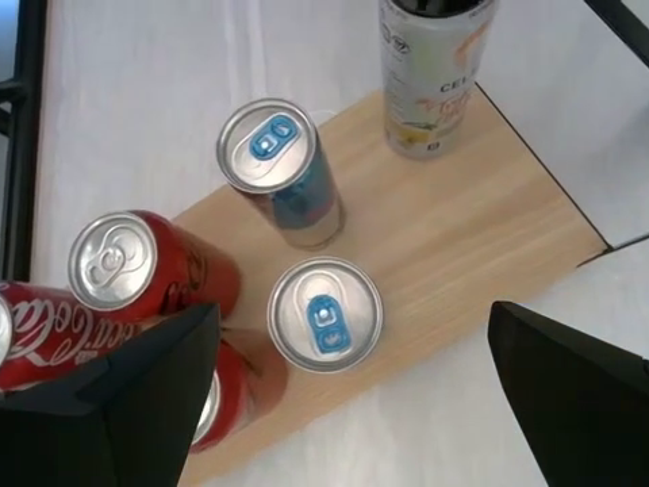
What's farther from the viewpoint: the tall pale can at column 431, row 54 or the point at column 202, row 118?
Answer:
point at column 202, row 118
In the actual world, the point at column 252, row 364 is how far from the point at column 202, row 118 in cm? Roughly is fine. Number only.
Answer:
28
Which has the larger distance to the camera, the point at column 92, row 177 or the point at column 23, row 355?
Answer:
point at column 92, row 177
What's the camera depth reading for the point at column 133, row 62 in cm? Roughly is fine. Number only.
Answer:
46
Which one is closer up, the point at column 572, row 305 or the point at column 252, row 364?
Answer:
point at column 252, row 364
